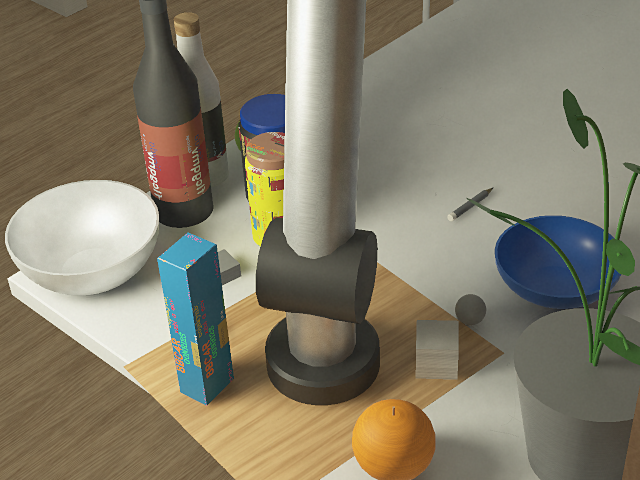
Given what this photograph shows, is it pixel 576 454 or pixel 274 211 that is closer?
pixel 576 454

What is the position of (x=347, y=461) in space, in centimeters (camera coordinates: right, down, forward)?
(2.7, 21.9, 113.8)

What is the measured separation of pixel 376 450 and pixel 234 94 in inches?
97.76

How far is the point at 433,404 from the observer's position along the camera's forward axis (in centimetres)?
119.2

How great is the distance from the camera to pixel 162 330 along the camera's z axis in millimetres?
1296

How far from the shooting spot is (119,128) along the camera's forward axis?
3337 millimetres

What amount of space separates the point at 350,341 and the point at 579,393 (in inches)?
10.42

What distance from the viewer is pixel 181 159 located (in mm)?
1376

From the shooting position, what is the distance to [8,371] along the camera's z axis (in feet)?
8.482

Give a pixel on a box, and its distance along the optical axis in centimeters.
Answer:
[196, 317], 112.8 centimeters

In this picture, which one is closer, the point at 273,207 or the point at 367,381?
the point at 367,381

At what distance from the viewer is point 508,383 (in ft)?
3.971

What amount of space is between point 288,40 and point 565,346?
1.246 feet

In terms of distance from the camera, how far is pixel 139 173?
315.8 centimetres

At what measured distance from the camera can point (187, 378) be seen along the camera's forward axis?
1.194 m

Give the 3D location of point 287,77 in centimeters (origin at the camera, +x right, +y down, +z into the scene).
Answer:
(-3.0, -15.0, 106.3)

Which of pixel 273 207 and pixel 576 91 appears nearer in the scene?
pixel 273 207

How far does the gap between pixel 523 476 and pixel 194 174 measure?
546 mm

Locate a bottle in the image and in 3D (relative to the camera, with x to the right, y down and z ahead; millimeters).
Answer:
(171,125), at (-173, -134, 1344)
